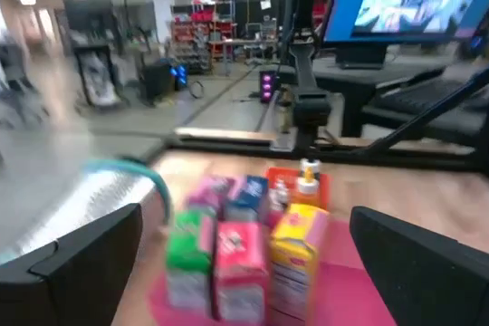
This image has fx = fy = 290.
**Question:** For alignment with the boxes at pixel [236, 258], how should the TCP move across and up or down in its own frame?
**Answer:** 0.3 cm to the right, then 10.4 cm down.

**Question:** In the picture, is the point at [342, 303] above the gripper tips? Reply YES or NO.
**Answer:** NO.

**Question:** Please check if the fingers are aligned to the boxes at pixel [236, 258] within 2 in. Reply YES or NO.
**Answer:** NO.

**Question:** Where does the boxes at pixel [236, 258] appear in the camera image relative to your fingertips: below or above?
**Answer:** Below.

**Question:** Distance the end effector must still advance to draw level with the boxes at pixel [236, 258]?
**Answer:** 11.2 cm.

